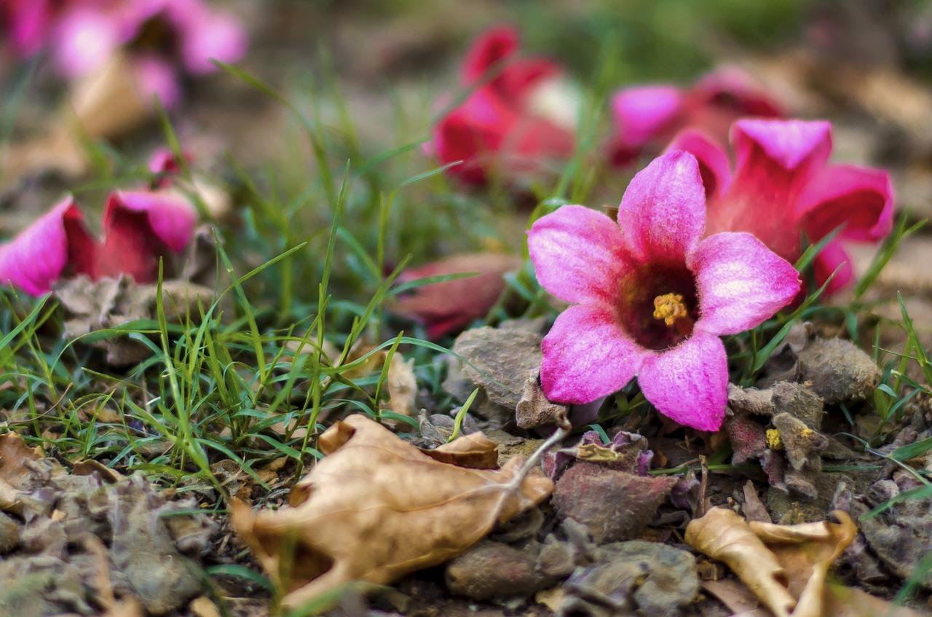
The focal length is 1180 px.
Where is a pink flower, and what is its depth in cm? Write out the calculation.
Location: (652, 296)
Edges: (574, 403), (705, 195)
Size in the image = √((705 - 574)² + (403 - 195)²) = 246 px
True size ≈ 5.0 cm
Distance from the camera = focal length × true size / size in the image = 1180 × 5.0 / 246 = 24.0 cm
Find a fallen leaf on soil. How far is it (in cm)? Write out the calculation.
Location: (378, 513)
Edges: (243, 540), (545, 479)
Size in the image = √((545 - 243)² + (540 - 479)²) = 308 px
True size ≈ 5.7 cm
Distance from the camera = focal length × true size / size in the image = 1180 × 5.7 / 308 = 21.8 cm
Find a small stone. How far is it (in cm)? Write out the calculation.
Location: (609, 500)
Edges: (553, 496), (662, 502)
Size in the image = √((662 - 553)² + (502 - 496)²) = 109 px
True size ≈ 2.1 cm
Distance from the camera = focal length × true size / size in the image = 1180 × 2.1 / 109 = 22.7 cm
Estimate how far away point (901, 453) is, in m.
0.239
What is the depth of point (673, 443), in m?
0.251
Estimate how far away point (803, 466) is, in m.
0.237
